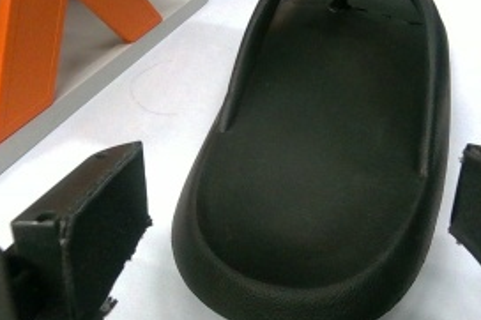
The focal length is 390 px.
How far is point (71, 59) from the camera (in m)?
0.239
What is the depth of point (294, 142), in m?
0.161
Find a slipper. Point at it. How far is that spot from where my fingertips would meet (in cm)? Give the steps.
Where the fingertips would meet: pixel (291, 168), depth ~ 11.2 cm
Slipper: pixel (305, 221), depth ~ 13.1 cm
Ahead = object depth - fingertip depth = 13.1 - 11.2 = 1.9 cm
Right of the fingertips ~ 0.6 cm
Down from the fingertips ~ 1.9 cm
Total distance = sqrt(ahead**2 + right**2 + down**2) = sqrt(1.9**2 + 0.6**2 + 1.9**2) = 2.8 cm
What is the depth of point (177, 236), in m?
0.128
